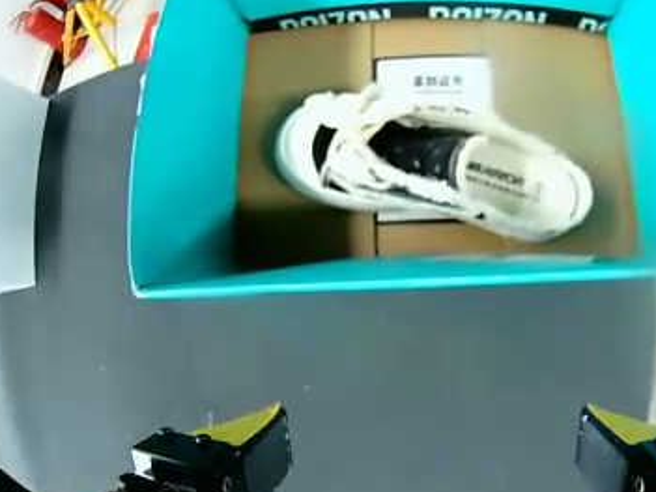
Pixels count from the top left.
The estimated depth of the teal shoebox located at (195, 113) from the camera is 31.2 cm.
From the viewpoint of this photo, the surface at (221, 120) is 35.7 cm away.
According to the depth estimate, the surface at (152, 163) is 25.9 cm from the camera.
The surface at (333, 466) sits 34.9 cm from the camera.
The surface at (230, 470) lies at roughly 7.8 cm from the camera.
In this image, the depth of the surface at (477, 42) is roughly 33.6 cm.
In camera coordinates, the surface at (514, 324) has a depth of 31.4 cm.
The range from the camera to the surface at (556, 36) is 31.3 cm.
